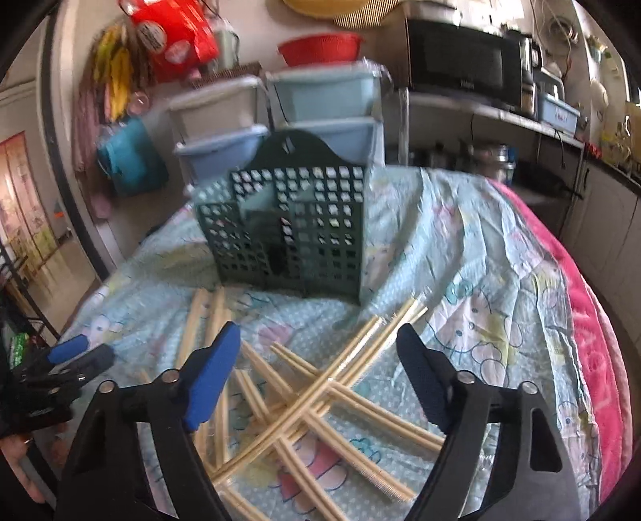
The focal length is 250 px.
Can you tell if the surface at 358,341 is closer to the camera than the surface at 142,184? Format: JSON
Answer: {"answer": true}
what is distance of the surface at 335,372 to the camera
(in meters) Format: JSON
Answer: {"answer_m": 0.174}
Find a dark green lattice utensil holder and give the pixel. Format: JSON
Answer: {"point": [290, 237]}
